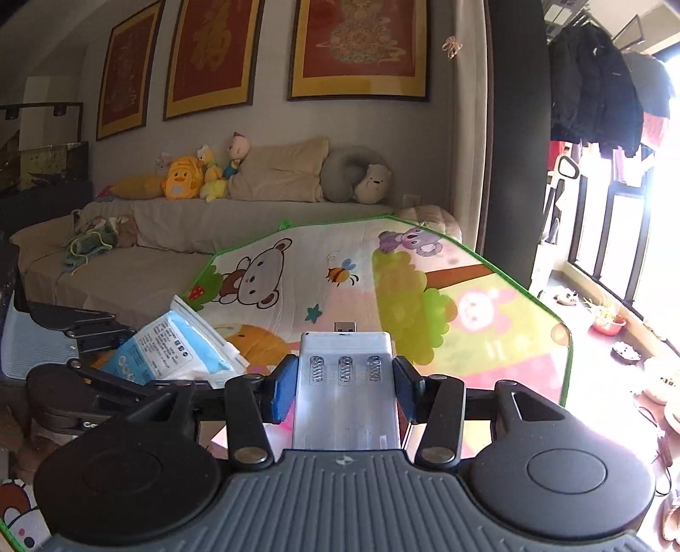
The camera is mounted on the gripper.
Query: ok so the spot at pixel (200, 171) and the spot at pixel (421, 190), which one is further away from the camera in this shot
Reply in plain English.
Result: The spot at pixel (200, 171).
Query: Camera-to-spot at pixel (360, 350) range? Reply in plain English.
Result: It's about 13.6 cm away.
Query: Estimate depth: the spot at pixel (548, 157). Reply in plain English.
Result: 91.1 cm from the camera.
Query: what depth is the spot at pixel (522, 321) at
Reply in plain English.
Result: It's roughly 49.3 cm from the lens.
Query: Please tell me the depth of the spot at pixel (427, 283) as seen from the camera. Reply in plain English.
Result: I'd estimate 60.6 cm.
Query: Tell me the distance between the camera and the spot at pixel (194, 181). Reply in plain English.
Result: Estimated at 156.2 cm.
